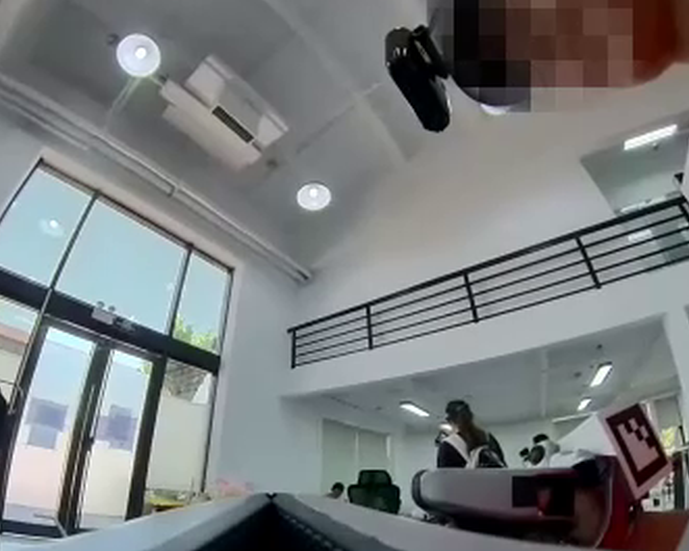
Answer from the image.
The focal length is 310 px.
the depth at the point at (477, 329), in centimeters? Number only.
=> 396.4
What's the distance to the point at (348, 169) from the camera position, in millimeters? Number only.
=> 5696
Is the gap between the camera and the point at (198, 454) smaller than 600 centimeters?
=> Yes.
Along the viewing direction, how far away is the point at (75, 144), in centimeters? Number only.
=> 312.1
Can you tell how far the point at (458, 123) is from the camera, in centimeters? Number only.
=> 523.9
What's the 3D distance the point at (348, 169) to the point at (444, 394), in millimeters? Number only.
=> 4339
